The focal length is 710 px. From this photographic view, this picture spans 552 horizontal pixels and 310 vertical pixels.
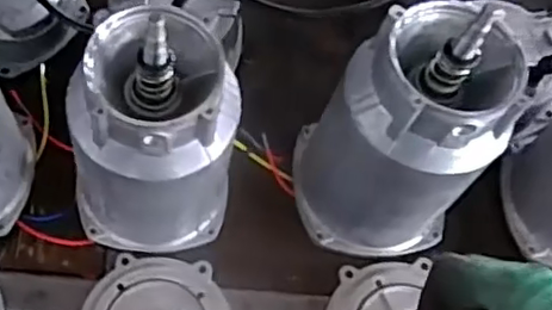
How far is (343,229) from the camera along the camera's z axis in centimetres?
61.0

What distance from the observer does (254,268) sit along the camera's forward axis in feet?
2.141

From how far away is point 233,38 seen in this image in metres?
0.679

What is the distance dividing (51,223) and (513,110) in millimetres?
381

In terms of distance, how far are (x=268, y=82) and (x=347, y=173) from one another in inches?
6.48

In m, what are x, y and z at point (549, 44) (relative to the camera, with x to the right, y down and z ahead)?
(0.244, -0.100, 0.680)

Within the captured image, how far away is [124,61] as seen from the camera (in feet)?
1.524

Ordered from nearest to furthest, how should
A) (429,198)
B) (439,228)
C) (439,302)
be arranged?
(439,302) < (429,198) < (439,228)

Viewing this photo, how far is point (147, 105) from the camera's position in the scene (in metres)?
0.465

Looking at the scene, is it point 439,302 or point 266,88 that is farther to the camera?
point 266,88

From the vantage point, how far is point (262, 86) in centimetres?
69.5

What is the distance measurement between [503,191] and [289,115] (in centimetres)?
20.6

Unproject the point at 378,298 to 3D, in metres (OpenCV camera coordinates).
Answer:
(0.082, 0.118, 0.603)

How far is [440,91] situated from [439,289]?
135 mm

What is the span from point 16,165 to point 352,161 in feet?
0.904

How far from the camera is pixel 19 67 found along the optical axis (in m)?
0.656

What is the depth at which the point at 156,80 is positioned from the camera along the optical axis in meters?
0.449

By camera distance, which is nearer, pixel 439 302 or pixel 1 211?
pixel 439 302

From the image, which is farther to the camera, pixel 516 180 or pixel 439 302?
pixel 516 180

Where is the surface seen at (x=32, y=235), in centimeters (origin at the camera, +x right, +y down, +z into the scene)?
(-21.2, 7.1, 60.3)

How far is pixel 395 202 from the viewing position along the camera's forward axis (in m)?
0.575

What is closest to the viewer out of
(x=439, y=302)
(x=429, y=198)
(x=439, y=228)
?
(x=439, y=302)
